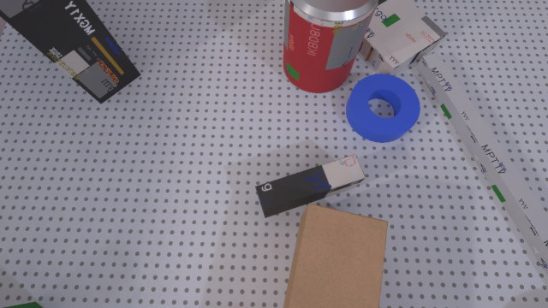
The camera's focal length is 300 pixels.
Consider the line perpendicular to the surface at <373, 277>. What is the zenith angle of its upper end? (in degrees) 0
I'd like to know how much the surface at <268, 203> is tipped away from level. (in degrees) 0
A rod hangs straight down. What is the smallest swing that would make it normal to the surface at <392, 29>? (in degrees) 0
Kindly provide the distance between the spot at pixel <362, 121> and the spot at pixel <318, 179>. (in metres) 0.083
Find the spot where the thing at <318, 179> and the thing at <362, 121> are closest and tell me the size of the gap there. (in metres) 0.038
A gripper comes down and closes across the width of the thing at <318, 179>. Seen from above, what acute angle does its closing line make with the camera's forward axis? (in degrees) 18
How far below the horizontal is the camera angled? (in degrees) 71
